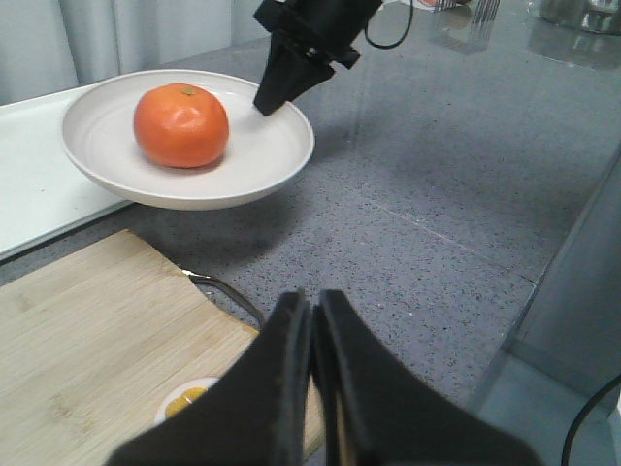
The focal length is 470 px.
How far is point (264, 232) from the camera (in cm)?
44.5
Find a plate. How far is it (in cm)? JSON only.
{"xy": [268, 148], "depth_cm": 43.6}
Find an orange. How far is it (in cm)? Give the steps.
Pixel: (179, 118)
Endpoints: (133, 125), (228, 125)
Size in the image = 228 − 133 = 95 px
Real size ≈ 7.5 cm
Distance from the camera = focal length × real size ÷ size in the image = 470 × 7.5 ÷ 95 = 37.1 cm
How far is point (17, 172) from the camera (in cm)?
48.7
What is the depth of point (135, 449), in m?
0.060
